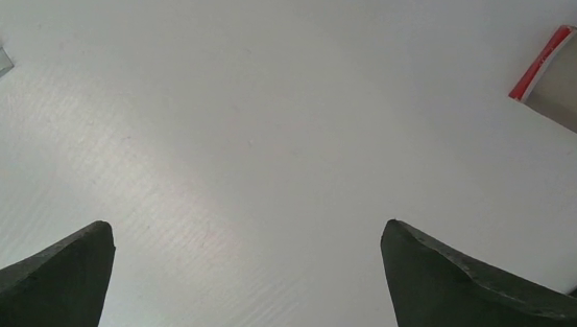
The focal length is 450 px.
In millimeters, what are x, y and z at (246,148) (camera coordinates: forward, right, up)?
(250, -24, 8)

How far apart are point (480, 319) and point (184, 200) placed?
0.201 meters

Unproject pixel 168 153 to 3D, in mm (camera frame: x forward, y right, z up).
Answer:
(257, -70, 6)

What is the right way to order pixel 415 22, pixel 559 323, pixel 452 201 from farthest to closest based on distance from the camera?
pixel 452 201, pixel 415 22, pixel 559 323

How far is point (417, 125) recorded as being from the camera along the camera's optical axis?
0.776 feet

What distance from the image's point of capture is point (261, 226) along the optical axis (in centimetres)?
26.2

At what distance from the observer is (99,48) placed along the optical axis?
0.244 metres

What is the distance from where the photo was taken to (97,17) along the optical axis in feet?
0.786

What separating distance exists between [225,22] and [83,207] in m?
0.145

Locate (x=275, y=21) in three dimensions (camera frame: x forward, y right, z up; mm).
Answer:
(230, -7, 72)

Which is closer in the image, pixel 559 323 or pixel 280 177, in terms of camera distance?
pixel 559 323

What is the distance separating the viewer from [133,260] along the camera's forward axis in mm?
280

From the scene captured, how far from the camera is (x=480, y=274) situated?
10.0 cm

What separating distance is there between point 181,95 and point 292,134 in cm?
6.5

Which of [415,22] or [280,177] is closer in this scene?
[415,22]

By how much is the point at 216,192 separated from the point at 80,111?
93 mm

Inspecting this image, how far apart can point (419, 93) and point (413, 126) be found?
0.056 ft

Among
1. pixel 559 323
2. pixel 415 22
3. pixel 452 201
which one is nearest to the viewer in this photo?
pixel 559 323

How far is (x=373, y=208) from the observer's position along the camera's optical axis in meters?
0.252

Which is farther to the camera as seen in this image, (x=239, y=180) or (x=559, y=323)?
(x=239, y=180)

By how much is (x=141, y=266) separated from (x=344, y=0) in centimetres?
19.8

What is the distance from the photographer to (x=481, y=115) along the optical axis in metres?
0.232

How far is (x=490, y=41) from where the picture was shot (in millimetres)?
222
